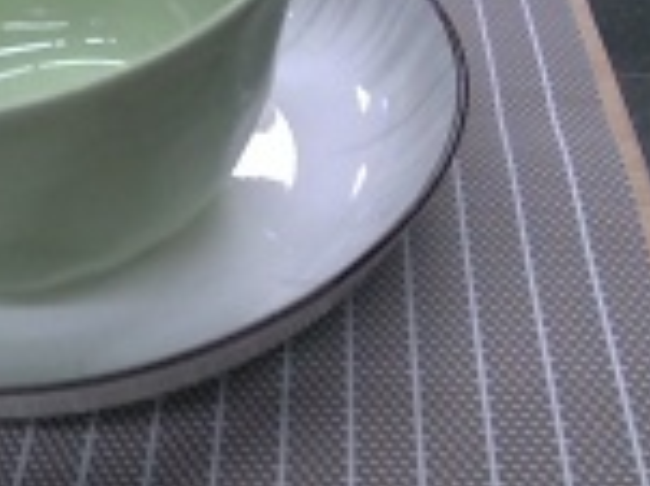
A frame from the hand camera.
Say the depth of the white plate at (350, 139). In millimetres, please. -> 233 millimetres
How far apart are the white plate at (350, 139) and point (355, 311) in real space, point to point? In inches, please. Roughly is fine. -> 2 inches
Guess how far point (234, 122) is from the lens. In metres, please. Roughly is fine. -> 0.18 metres
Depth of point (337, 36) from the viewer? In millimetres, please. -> 254 millimetres
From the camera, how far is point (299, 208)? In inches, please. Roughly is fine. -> 9 inches
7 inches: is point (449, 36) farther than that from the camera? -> yes
